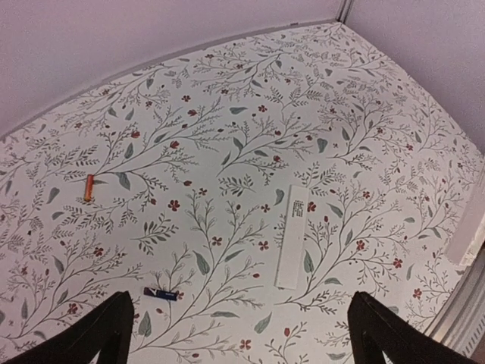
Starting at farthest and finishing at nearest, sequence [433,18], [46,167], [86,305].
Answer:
[433,18] → [46,167] → [86,305]

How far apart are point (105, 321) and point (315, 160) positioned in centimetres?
38.9

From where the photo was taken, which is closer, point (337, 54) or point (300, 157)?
point (300, 157)

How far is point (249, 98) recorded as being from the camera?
1.539 feet

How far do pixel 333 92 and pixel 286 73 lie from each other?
110 millimetres

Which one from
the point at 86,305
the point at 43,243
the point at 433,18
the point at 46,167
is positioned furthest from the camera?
the point at 433,18

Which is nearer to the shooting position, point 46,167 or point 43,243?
point 43,243

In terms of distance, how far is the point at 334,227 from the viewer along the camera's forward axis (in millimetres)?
357

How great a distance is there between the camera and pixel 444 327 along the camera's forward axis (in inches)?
10.97

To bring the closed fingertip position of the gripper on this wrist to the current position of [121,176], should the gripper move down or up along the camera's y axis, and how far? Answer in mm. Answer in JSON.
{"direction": "up", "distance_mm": 55}

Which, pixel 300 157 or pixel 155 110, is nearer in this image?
pixel 300 157

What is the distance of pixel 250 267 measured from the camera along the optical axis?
32.1 centimetres

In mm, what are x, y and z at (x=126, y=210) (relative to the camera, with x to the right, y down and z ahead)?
(-162, 46, 344)

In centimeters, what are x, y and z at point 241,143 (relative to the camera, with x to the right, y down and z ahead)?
(0.2, -5.5, 41.6)

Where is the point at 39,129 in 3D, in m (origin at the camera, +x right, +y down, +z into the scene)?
(-0.401, -0.097, 0.402)

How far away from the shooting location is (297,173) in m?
0.40

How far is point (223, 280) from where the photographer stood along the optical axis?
1.016ft

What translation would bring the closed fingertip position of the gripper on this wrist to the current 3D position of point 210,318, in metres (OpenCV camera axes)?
(-0.037, 0.119, 0.192)

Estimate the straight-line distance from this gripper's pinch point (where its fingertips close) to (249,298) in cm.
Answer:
23.1

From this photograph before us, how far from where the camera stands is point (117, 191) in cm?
35.6

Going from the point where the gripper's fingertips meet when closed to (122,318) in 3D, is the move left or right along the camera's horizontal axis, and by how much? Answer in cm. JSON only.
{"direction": "left", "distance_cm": 4.6}

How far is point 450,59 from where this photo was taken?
0.50 meters

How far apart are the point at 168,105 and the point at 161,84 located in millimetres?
64

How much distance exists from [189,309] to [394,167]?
16.36 inches

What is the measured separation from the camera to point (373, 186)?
0.40 m

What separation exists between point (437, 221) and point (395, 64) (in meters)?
0.49

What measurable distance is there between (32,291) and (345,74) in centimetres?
74.0
